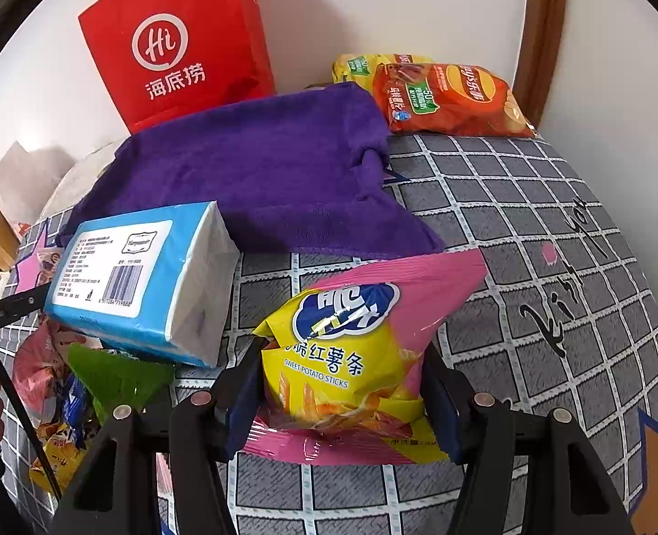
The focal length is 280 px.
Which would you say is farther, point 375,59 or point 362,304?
point 375,59

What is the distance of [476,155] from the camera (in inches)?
9.84

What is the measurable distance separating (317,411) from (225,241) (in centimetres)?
13.0

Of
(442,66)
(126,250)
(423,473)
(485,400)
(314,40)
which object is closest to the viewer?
(485,400)

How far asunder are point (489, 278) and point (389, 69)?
0.845 feet

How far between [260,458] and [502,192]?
10.97 inches

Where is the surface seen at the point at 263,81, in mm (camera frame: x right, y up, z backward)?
(-95, 260, -327)

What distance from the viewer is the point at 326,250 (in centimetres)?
19.5

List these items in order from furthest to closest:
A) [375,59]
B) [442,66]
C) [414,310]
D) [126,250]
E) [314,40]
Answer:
1. [314,40]
2. [375,59]
3. [442,66]
4. [126,250]
5. [414,310]

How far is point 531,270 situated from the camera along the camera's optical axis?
0.169 meters

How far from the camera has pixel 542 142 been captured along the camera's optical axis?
0.886ft

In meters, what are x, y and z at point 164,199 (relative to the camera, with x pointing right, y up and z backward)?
(-0.174, 0.071, -0.256)

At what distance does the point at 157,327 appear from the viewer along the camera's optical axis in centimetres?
11.7

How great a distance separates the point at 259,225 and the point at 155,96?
0.306 metres

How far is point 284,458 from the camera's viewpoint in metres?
0.102

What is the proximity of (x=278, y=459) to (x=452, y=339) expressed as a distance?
11.6cm

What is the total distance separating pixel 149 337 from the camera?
4.67 inches

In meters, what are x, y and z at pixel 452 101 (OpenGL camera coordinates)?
(0.134, 0.184, -0.250)

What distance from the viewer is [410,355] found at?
3.44 inches

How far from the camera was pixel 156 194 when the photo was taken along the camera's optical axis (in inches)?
10.39

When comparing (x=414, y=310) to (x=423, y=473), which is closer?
(x=414, y=310)

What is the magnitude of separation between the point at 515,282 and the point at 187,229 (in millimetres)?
213

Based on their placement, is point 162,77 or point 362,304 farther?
point 162,77
